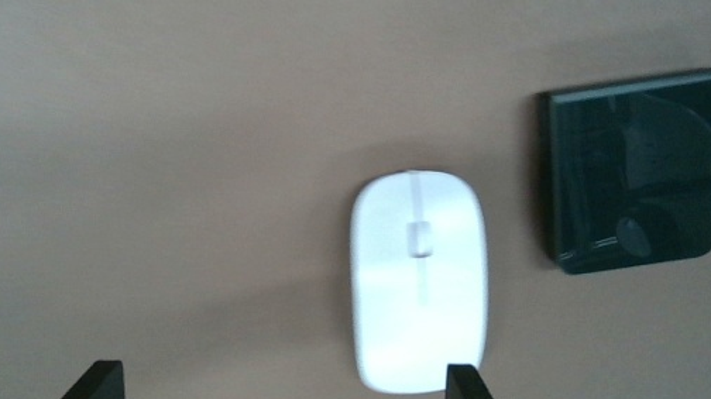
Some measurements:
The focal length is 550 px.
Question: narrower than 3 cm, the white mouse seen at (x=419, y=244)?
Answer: no

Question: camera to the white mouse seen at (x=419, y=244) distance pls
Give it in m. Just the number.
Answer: 0.228

